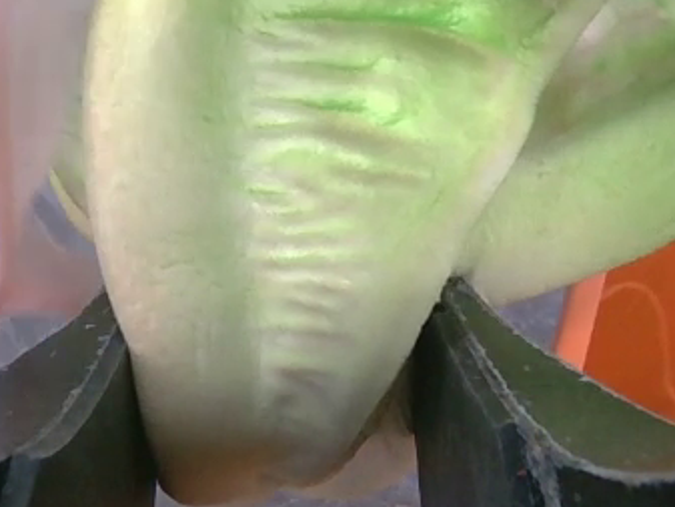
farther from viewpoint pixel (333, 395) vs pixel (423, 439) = pixel (423, 439)
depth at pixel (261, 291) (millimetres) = 98
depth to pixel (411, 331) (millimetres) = 106
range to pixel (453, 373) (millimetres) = 104
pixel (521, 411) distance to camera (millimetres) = 85
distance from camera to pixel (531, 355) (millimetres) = 100
